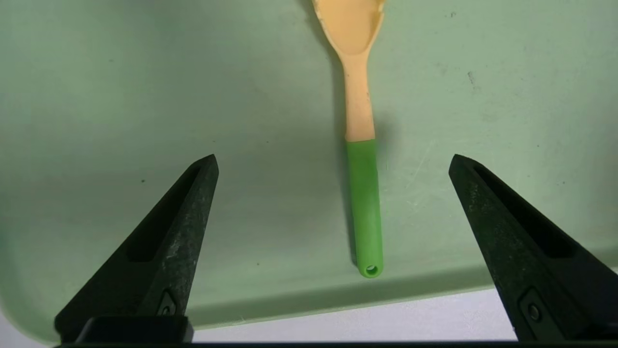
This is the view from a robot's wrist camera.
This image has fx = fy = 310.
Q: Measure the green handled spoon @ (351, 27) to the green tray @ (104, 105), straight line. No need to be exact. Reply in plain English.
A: Somewhere around 135 mm.
